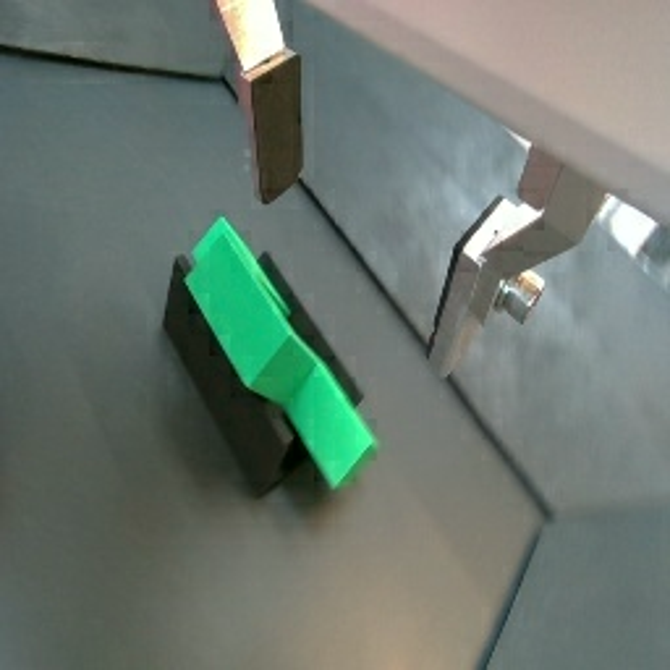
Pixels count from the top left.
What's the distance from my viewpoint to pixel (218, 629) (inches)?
8.1
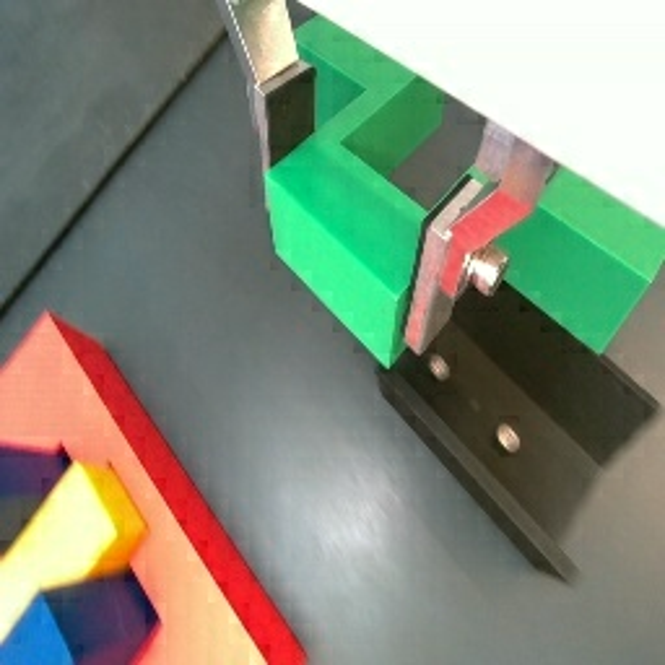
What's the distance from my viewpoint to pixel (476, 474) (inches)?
8.0
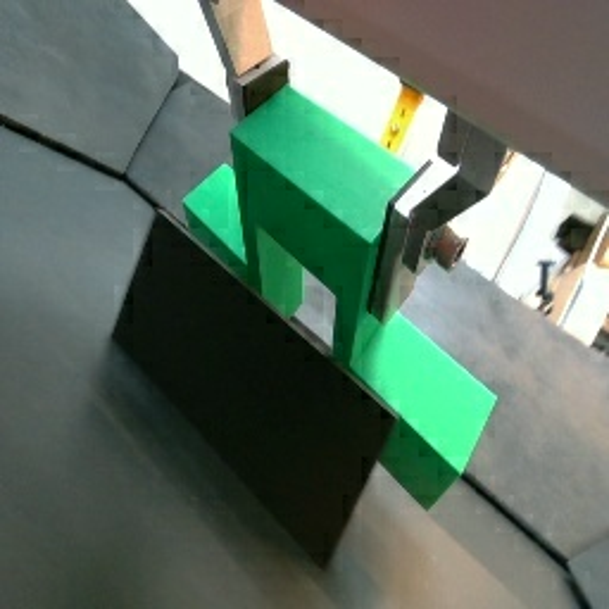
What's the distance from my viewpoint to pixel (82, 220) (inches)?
10.6
